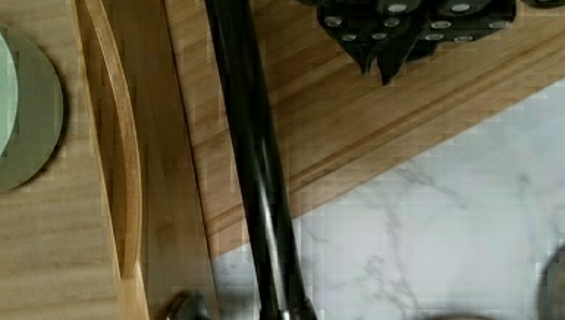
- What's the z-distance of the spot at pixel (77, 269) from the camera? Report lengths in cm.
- 28.3 cm
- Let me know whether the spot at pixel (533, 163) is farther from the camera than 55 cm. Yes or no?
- no
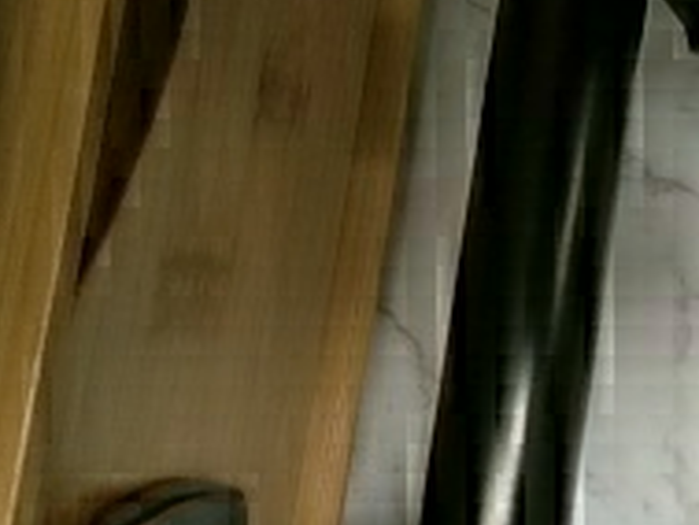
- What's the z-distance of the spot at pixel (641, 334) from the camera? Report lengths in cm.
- 22.9 cm
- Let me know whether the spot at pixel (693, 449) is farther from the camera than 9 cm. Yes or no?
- yes
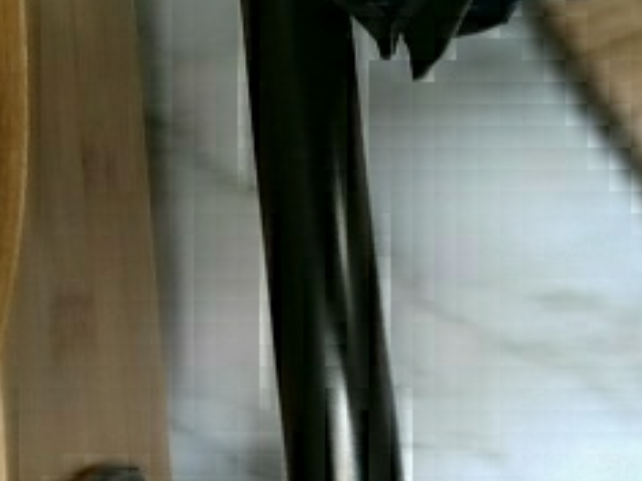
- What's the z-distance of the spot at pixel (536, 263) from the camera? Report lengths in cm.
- 23.4 cm
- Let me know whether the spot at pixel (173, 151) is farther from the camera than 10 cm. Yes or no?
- yes
